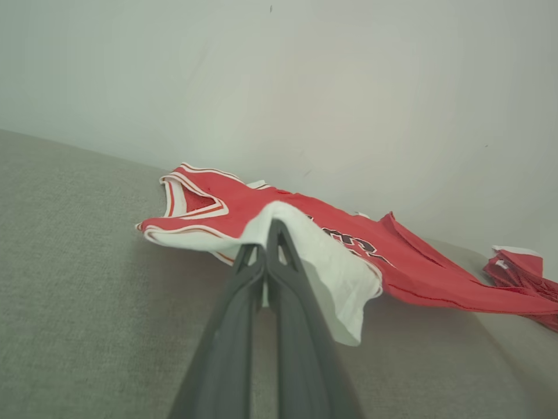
**Is the spot at (245, 45) farther from the camera than the spot at (217, 155)? True or false?**
false

**Report the depth value at the spot at (191, 138). [cm] No need to be exact.**
53 centimeters, roughly.

**what is distance of the spot at (535, 234) to the camera
[cm] No need to be exact.**
Close to 89 centimeters.

**Need depth of the spot at (6, 138) from the camera. [cm] No need to be exact.**
Close to 32 centimeters.

**Which has more distance from the camera: the spot at (233, 117) or the spot at (438, 379)?**
It would be the spot at (233, 117).

